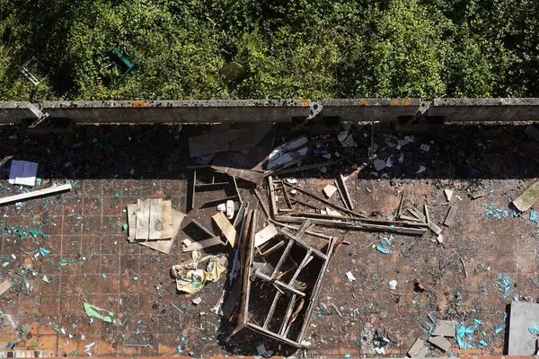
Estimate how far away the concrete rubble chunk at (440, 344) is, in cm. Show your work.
Edges: (428, 337), (449, 349)
Physical span ≈ 39.1 cm
Span in pixels = √((449 - 428)² + (349 - 337)²) = 24 px
Focal length ≈ 510 px
Distance = focal length · physical span / span in pixels = 510 · 39.1 / 24 = 830.9 cm
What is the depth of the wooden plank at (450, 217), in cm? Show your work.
Edges: (454, 205), (446, 226)
Physical span ≈ 38.7 cm
Span in pixels = √((454 - 446)² + (226 - 205)²) = 22 px
Distance = focal length · physical span / span in pixels = 510 · 38.7 / 22 = 897.1 cm
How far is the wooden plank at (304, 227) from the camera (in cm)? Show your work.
Edges: (310, 219), (296, 236)
Physical span ≈ 36.3 cm
Span in pixels = √((310 - 296)² + (236 - 219)²) = 22 px
Distance = focal length · physical span / span in pixels = 510 · 36.3 / 22 = 841.5 cm
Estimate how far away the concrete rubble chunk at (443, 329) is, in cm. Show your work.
Edges: (431, 332), (455, 332)
Physical span ≈ 39.4 cm
Span in pixels = 455 - 431 = 24 px
Distance = focal length · physical span / span in pixels = 510 · 39.4 / 24 = 837.2 cm
